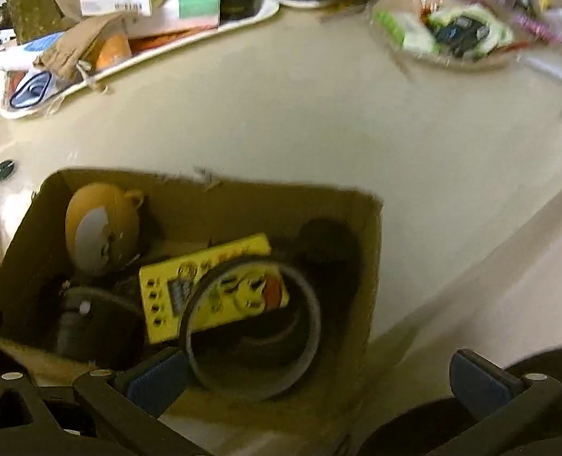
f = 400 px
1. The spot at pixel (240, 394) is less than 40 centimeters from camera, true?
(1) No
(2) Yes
2
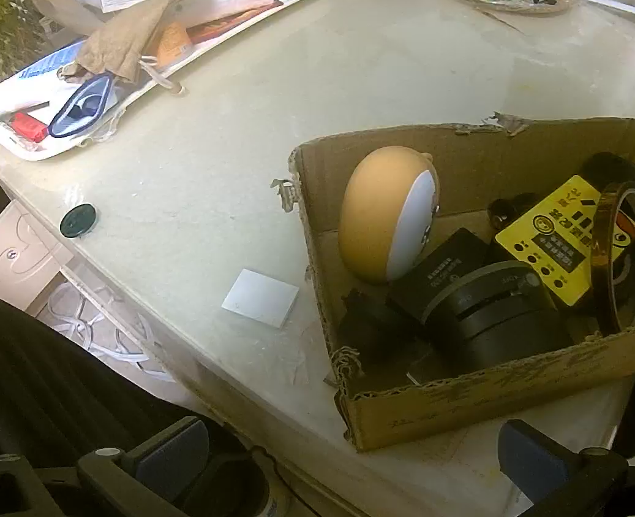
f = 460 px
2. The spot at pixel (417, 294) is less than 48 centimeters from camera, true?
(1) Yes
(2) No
1
